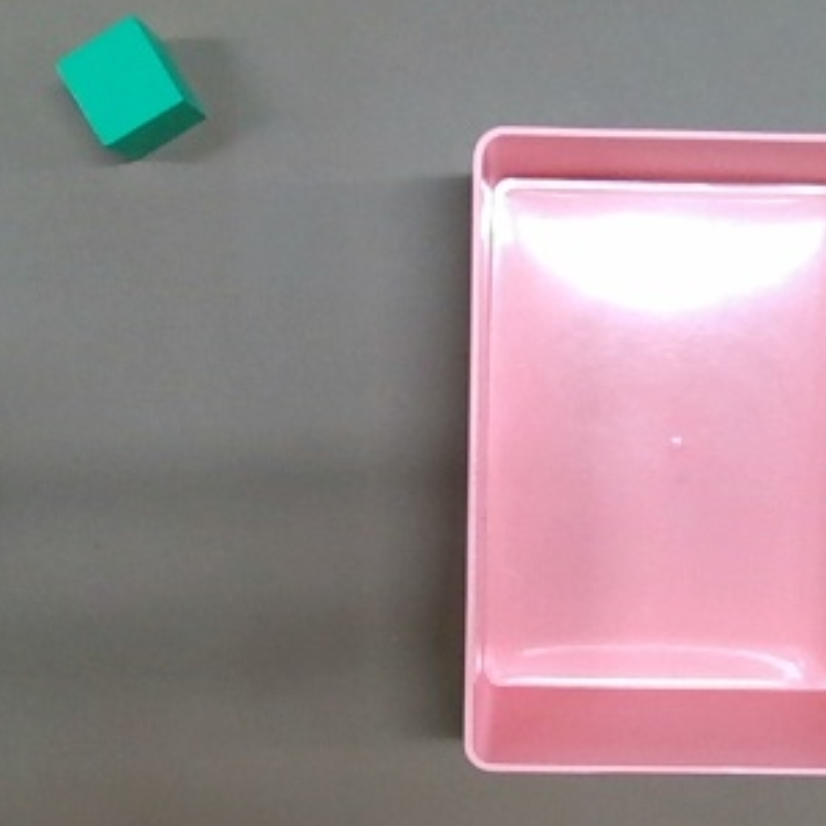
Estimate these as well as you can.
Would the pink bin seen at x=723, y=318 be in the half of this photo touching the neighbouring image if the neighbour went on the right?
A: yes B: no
A
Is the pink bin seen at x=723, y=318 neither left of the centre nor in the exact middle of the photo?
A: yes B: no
A
